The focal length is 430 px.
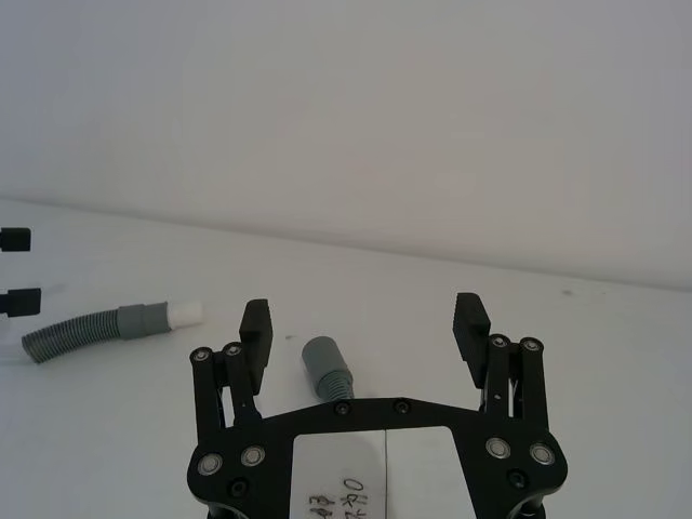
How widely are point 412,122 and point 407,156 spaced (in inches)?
1.25

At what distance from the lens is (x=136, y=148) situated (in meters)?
0.46

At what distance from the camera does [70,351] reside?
1.043ft

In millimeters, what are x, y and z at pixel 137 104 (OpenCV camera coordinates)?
(-216, -159, 433)

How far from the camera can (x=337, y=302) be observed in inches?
14.96

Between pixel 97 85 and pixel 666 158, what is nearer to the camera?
pixel 666 158

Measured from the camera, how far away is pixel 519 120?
363 mm

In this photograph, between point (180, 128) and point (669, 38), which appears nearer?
point (669, 38)

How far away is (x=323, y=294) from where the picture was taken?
38.8 cm

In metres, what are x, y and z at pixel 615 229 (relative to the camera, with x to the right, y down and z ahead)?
(0.251, -0.028, 0.395)

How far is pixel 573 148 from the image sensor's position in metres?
0.37

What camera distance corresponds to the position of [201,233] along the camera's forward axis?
18.57 inches

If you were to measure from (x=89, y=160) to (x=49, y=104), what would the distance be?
0.217 feet

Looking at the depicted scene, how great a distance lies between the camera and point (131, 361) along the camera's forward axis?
0.31 m

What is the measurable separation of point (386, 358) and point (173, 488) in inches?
6.52

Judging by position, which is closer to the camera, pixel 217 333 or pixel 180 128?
pixel 217 333

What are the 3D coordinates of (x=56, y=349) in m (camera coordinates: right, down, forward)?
(-0.215, 0.067, 0.311)

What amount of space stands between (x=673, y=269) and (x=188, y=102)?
0.50 metres

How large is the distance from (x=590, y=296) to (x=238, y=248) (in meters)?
0.35

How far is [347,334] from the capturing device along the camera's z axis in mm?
348

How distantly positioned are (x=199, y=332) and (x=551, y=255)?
1.110ft
